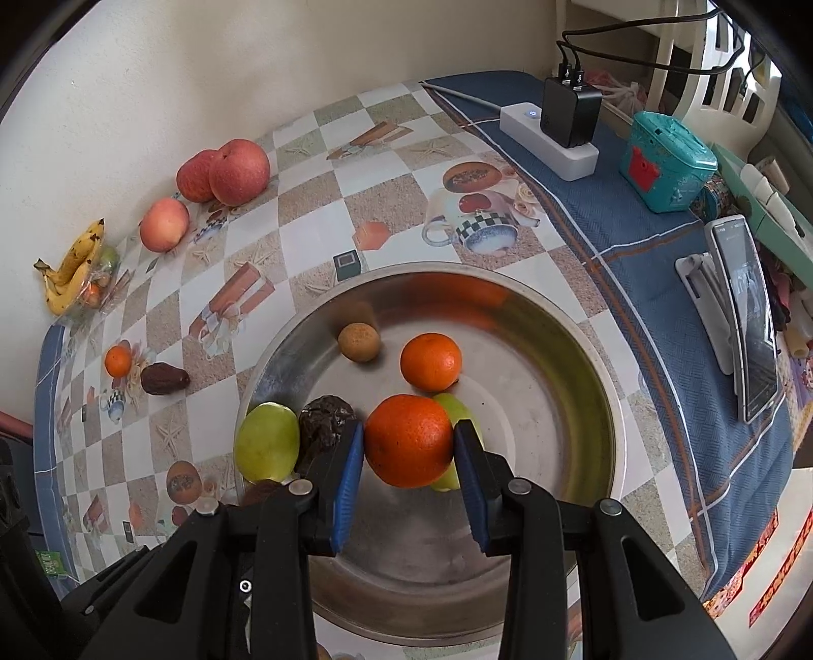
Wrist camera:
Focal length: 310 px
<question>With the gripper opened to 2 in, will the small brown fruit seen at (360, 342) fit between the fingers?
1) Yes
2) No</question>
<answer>1</answer>
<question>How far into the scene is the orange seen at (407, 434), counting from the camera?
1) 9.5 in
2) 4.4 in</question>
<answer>2</answer>
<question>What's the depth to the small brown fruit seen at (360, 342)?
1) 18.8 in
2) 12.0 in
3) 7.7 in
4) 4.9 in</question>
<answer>3</answer>
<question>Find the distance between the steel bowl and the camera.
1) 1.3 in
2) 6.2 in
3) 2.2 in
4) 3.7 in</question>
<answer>2</answer>
